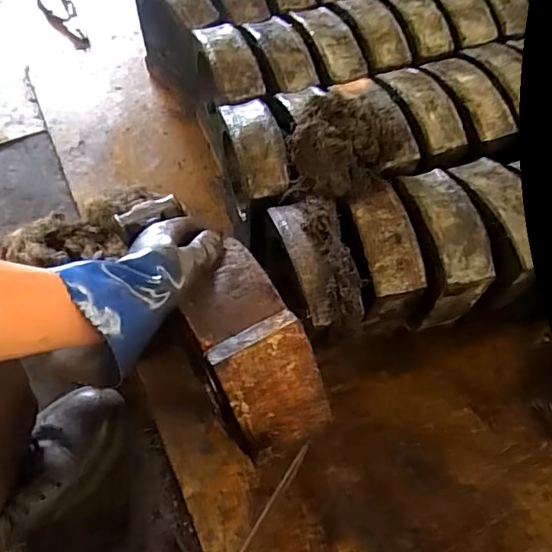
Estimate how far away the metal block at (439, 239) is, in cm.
64.1
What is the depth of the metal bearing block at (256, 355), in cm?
47.7
